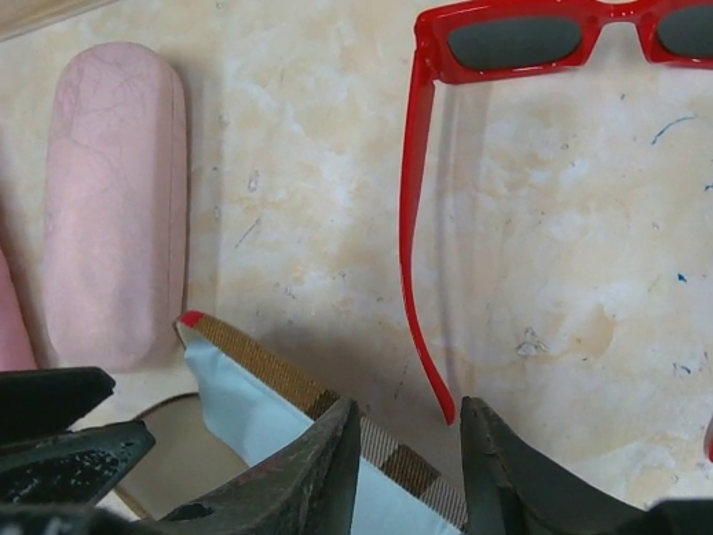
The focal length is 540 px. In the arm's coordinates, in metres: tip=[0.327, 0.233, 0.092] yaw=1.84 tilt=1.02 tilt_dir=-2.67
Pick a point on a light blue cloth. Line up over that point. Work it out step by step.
Light blue cloth: pixel (397, 530)
Where the gripper would land: (473, 404)
Offset right in the image ≈ -0.018 m
Offset up in the image ≈ -0.043 m
Image right, in the arm's axes = (cos(yaw), sin(yaw)) = (cos(1.84), sin(1.84)) = (-0.266, 0.964)
Image up, in the arm's axes = (-sin(yaw), cos(yaw)) = (-0.964, -0.266)
Move = offset right × image right + offset up × image up = -0.018 × (-0.266, 0.964) + (-0.043) × (-0.964, -0.266) = (0.046, -0.006) m
New position = tip + move = (0.327, 0.233) + (0.046, -0.006) = (0.373, 0.227) m
Distance to move = √(0.046² + (-0.006)²) = 0.046 m
Lined up before the move (within 0.02 m)? 0.046 ≥ 0.02, so no
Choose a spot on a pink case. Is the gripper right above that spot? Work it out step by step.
Pink case: pixel (116, 223)
Where the gripper would land: (473, 404)
Offset right in the image ≈ -0.156 m
Offset up in the image ≈ 0.079 m
Image right, in the arm's axes = (cos(yaw), sin(yaw)) = (cos(1.84), sin(1.84)) = (-0.266, 0.964)
Image up, in the arm's axes = (-sin(yaw), cos(yaw)) = (-0.964, -0.266)
Move = offset right × image right + offset up × image up = -0.156 × (-0.266, 0.964) + 0.079 × (-0.964, -0.266) = (-0.035, -0.171) m
New position = tip + move = (0.327, 0.233) + (-0.035, -0.171) = (0.292, 0.062) m
Distance to move = √((-0.035)² + (-0.171)²) = 0.175 m
Lined up (within 0.02 m)? 0.175 ≥ 0.02, so no
